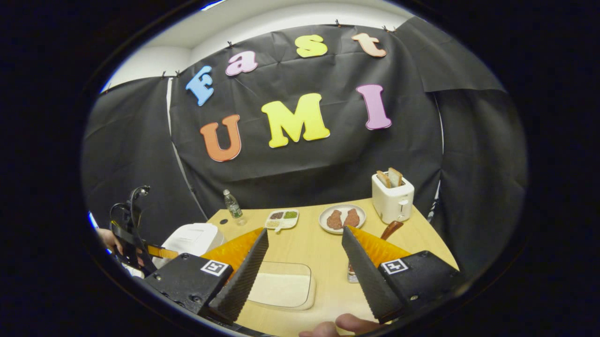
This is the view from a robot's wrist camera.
At what distance from the camera does pixel [214, 145] appear?
A) 33.3 in B) 63.6 in C) 121.4 in
-> A
Tell me the distance from the viewpoint to pixel [205, 95].
A) 74.7 in B) 47.1 in C) 29.6 in D) 118.7 in
-> C
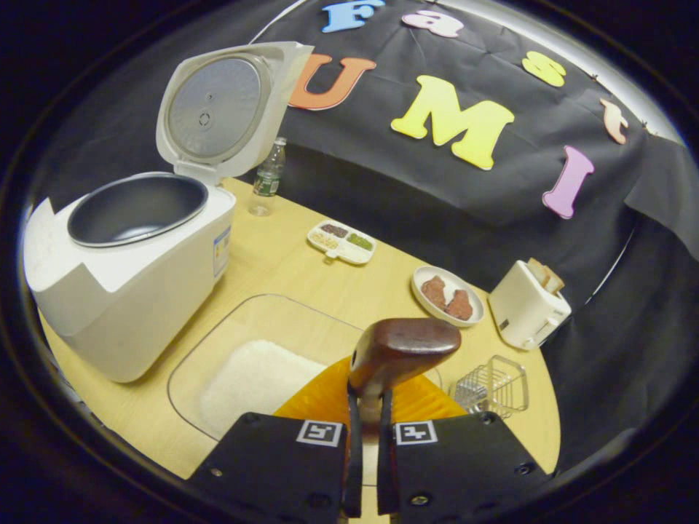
At what distance from the camera does pixel [332, 238] appear?
A) 22.5 in B) 33.5 in C) 15.0 in D) 10.1 in
-> A
Tell me the distance from the viewpoint to pixel [473, 277].
A) 19.0 in B) 31.4 in
-> B
